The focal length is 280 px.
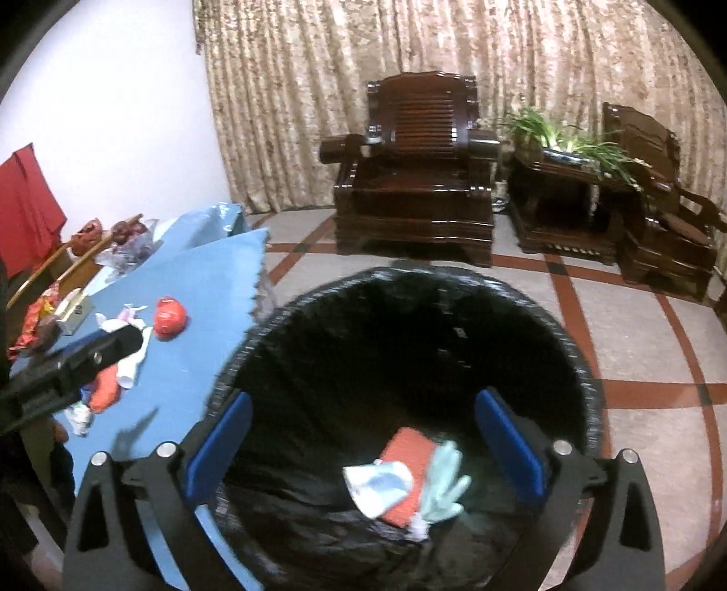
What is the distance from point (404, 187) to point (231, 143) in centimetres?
194.4

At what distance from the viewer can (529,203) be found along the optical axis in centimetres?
116.6

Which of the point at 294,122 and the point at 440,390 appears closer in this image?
the point at 440,390

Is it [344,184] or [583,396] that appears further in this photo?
[344,184]

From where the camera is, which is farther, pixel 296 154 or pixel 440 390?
pixel 296 154

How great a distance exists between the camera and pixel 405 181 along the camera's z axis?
129.1cm

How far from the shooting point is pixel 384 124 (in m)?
1.49

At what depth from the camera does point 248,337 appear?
0.28 meters

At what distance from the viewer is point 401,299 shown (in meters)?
0.32

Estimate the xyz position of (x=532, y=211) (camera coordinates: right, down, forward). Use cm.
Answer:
(86.7, -50.5, 117.6)

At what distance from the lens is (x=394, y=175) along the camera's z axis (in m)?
1.44

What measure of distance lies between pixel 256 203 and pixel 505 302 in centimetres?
262.4

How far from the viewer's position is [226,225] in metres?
0.99

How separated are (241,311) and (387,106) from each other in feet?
5.59

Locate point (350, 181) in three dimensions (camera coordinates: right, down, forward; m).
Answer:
(-0.063, -0.627, 1.263)

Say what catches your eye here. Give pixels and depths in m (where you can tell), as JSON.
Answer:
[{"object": "pale green glove", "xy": [448, 482], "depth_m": 0.277}, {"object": "small box", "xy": [73, 312]}, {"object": "floor", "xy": [644, 336]}, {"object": "white-blue wrapper", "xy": [376, 484], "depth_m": 0.297}, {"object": "plant", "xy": [536, 128], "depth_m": 1.055}, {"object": "red packet", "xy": [409, 454], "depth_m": 0.324}]

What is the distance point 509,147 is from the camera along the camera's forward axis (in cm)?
137.5

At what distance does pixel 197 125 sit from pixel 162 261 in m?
2.17
